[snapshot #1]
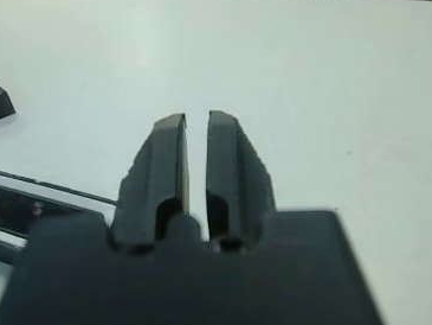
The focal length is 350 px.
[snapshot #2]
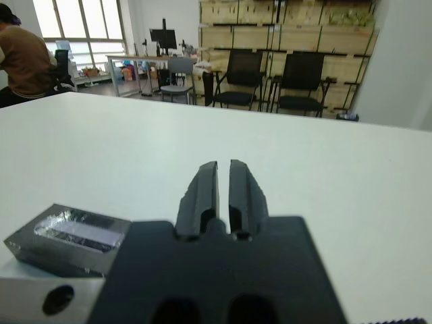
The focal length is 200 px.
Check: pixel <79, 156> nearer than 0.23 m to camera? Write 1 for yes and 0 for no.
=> 0
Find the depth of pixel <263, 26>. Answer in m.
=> 2.599 m or so.
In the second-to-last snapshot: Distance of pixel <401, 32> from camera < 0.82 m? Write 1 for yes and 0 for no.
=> 1
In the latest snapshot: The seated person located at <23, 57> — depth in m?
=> The camera is 1.621 m from the seated person located at <23, 57>.
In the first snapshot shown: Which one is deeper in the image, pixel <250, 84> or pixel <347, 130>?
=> Pixel <250, 84>, it's more distant.
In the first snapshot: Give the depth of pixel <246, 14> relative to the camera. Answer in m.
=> It's about 0.550 m away.
